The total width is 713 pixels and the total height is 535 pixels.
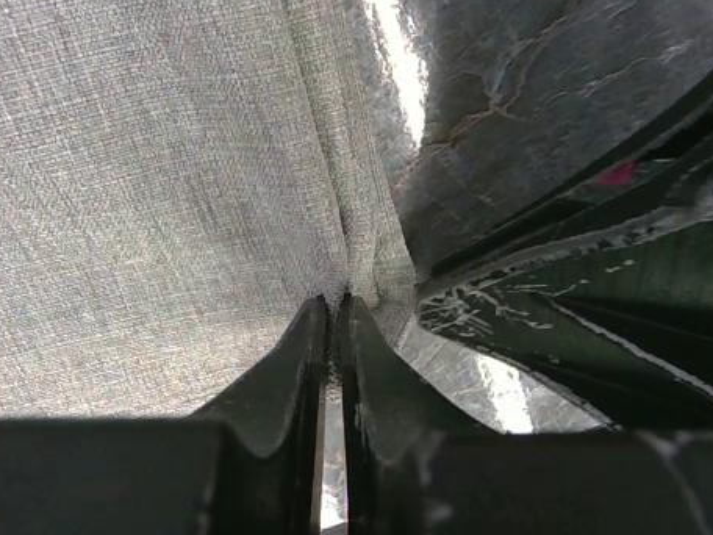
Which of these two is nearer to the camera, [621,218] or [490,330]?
[621,218]

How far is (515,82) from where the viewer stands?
147 mm

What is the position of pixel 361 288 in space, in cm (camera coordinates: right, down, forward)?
(0.1, 0.5, 15.1)

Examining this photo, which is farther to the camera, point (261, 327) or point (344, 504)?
point (344, 504)

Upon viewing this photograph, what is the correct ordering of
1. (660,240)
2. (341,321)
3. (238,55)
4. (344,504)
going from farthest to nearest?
(344,504) → (341,321) → (238,55) → (660,240)

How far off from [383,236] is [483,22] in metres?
0.055

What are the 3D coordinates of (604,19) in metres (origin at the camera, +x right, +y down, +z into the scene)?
(0.059, -0.059, 0.144)

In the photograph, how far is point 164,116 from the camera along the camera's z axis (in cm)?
13.0

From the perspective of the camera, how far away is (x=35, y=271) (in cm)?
14.3

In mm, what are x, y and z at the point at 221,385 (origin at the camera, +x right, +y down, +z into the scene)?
(-36, 32, 165)

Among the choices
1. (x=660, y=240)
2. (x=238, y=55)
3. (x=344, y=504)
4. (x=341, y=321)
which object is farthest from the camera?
(x=344, y=504)

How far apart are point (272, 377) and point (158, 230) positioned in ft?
0.204

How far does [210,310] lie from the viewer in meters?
0.154

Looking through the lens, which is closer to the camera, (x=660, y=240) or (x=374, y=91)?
(x=660, y=240)

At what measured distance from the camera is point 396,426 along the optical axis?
0.078m

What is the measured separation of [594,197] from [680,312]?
0.026m

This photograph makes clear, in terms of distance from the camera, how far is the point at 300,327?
0.125 meters

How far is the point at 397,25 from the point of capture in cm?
13.6

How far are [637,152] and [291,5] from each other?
74 mm

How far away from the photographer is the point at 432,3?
13.5cm

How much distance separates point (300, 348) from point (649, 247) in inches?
2.45

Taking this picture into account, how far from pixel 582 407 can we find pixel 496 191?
0.188ft

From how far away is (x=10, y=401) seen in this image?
0.518ft
